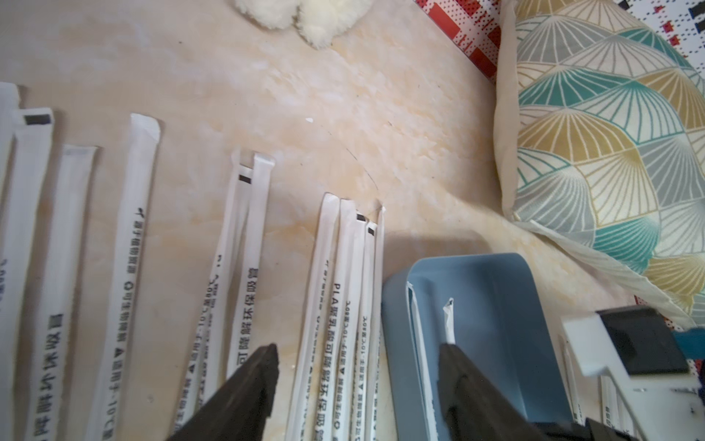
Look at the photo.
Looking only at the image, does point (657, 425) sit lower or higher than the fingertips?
Lower
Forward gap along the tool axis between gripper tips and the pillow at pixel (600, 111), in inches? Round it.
~8 in
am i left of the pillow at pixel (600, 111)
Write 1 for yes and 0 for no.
1
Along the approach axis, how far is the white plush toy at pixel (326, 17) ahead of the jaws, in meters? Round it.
~0.22 m
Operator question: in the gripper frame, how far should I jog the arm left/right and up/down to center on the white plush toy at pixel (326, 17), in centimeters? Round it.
Left: 3 cm, up: 14 cm
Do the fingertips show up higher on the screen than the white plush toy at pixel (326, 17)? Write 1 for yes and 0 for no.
0
